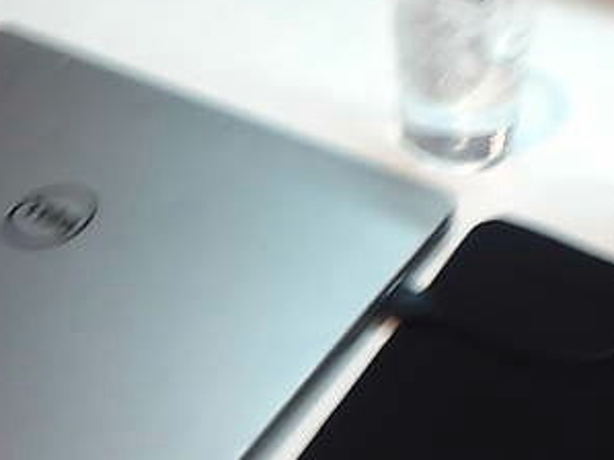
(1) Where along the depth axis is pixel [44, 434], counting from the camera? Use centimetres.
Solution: 38.1
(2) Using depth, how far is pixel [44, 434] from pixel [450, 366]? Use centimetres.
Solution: 16.4
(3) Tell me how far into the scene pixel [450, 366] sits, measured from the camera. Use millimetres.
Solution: 403
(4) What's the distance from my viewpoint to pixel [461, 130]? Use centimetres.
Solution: 49.2
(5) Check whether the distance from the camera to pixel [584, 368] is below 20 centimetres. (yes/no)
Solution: No
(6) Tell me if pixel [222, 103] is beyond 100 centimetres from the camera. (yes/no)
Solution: No
